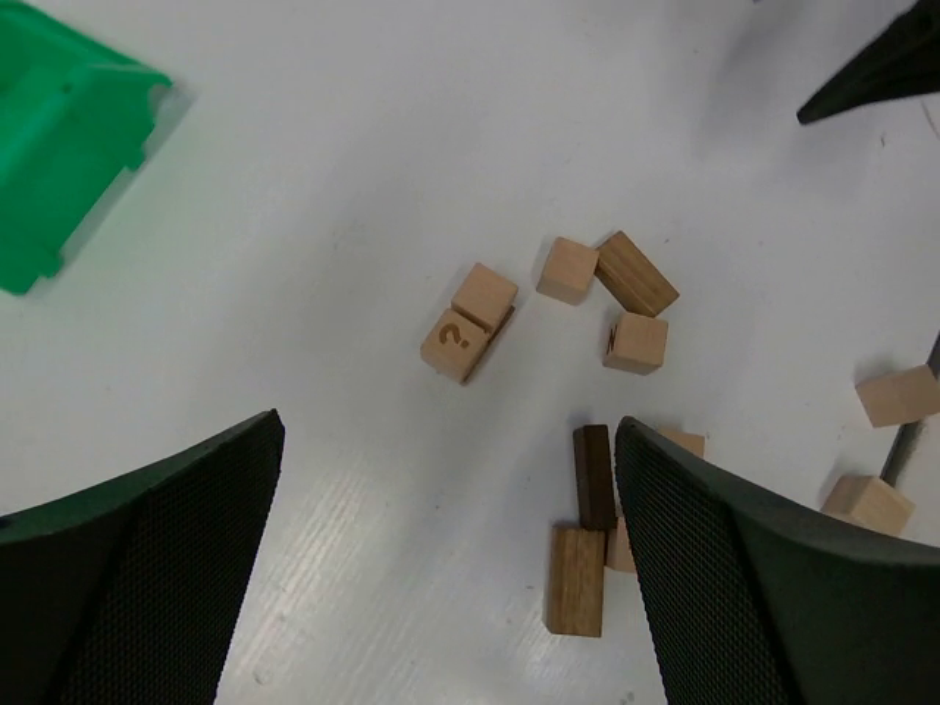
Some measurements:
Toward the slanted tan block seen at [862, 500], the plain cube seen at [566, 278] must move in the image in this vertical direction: down.
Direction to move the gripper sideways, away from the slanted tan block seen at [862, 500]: left.
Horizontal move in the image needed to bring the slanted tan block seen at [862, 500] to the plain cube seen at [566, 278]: left.
